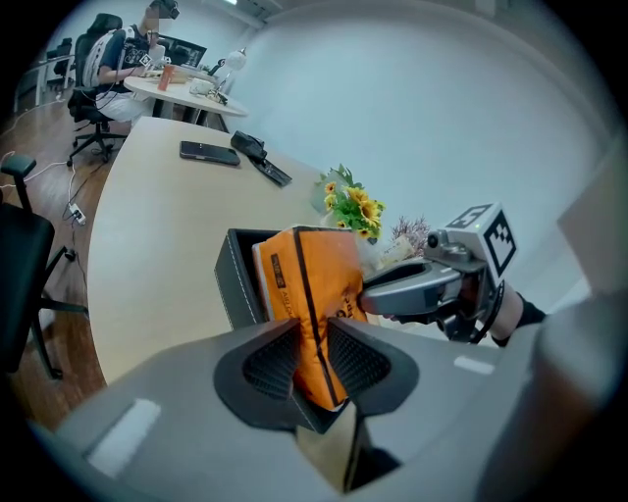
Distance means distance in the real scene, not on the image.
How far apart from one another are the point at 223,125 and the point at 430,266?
3595 millimetres

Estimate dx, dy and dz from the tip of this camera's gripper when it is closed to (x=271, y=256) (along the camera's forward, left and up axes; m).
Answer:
(0.004, 0.042, 0.048)

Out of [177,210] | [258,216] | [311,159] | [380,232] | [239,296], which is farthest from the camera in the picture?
[311,159]

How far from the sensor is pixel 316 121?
103.9cm

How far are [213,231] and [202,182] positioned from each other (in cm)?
13.6

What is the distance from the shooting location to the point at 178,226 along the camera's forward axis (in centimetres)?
18.2

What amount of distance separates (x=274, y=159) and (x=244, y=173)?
0.24 metres

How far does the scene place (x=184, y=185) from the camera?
223 mm

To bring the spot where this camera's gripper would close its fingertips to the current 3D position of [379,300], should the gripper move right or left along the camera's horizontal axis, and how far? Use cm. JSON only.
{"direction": "right", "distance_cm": 5.3}

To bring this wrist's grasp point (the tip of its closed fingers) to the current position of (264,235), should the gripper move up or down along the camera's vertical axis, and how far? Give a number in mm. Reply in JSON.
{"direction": "up", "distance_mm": 69}

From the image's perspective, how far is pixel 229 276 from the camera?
0.14 metres

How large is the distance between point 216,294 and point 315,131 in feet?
4.55

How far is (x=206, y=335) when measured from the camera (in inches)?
5.44

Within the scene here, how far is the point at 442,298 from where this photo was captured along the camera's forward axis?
4.51 inches

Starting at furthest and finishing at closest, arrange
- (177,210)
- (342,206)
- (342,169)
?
(342,169), (342,206), (177,210)

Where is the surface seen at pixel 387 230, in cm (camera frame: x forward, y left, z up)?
(88.5, -46.7, 11.6)

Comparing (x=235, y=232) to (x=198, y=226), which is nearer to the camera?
(x=235, y=232)

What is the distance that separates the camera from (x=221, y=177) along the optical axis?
30.2 centimetres

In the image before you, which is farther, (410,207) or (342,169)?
(410,207)

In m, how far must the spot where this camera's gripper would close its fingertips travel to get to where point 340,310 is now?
0.02

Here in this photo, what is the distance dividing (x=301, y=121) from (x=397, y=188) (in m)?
1.08

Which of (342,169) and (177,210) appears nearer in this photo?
(177,210)

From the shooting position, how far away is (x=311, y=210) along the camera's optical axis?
49.8cm

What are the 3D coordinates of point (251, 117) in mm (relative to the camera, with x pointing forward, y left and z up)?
(1549, 855, 1821)

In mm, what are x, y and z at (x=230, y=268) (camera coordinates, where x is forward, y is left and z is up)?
(139, 85, -20)

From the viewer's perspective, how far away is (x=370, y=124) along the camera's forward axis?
31.91 inches

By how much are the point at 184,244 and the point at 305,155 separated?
1.27 metres
